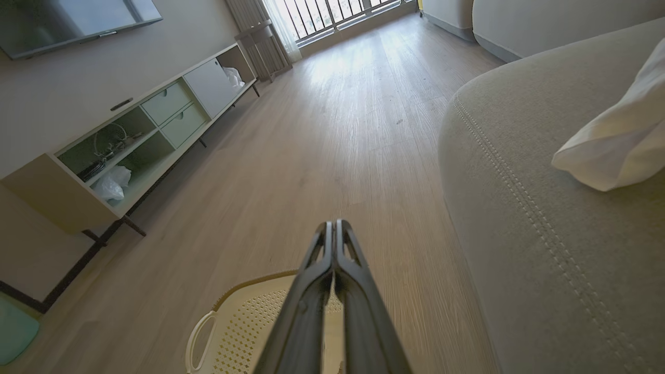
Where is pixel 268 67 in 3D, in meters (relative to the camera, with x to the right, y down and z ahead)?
(-0.716, -1.346, 2.908)

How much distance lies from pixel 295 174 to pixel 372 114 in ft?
1.607

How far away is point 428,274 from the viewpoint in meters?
0.560

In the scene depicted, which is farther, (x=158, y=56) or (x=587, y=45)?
(x=158, y=56)

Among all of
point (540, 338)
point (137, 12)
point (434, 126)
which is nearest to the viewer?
point (540, 338)

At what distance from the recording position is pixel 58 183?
96.8 cm

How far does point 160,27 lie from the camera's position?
74.16 inches

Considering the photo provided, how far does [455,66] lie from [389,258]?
3.764 feet

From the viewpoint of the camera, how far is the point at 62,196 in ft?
3.328

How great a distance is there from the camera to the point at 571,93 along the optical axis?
10.50 inches

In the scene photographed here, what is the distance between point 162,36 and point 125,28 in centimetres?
37.2

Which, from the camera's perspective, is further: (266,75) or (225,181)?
(266,75)

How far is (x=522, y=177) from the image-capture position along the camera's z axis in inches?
9.35

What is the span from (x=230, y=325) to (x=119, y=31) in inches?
76.14

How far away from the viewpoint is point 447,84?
118.3 centimetres

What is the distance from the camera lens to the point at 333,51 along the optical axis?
278.4 centimetres

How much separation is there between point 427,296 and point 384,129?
743 mm

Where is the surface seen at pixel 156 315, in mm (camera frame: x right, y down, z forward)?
(-548, 403, 786)

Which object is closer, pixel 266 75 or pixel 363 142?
pixel 363 142

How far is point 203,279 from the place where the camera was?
2.715ft

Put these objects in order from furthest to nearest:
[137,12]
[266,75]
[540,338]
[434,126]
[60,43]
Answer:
[266,75]
[137,12]
[60,43]
[434,126]
[540,338]

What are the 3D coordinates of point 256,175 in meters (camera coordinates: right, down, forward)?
(-0.360, -0.053, 1.237)

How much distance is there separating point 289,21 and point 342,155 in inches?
107.40
